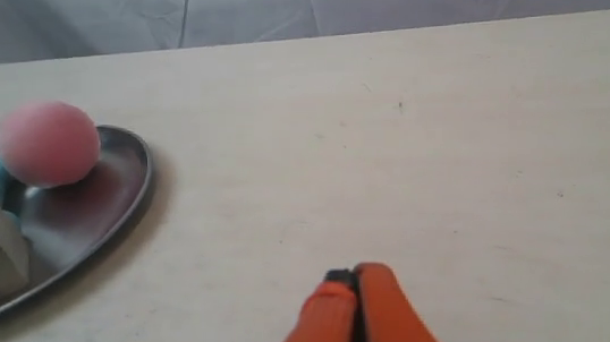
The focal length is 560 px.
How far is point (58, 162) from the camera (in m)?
0.456
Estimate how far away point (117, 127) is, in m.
0.523
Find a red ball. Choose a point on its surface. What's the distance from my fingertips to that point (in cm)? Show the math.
Where the fingertips would meet: at (358, 310), depth ≈ 12.0 cm
Red ball: at (49, 138), depth ≈ 45.1 cm
Forward = object depth - fingertip depth = 45.1 - 12.0 = 33.1 cm
Right of the fingertips ≈ -24.9 cm
Down from the fingertips ≈ -5.1 cm
Distance = √(forward² + right² + down²) = √(33.1² + (-24.9)² + (-5.1)²) = 41.7 cm
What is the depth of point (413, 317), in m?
0.093
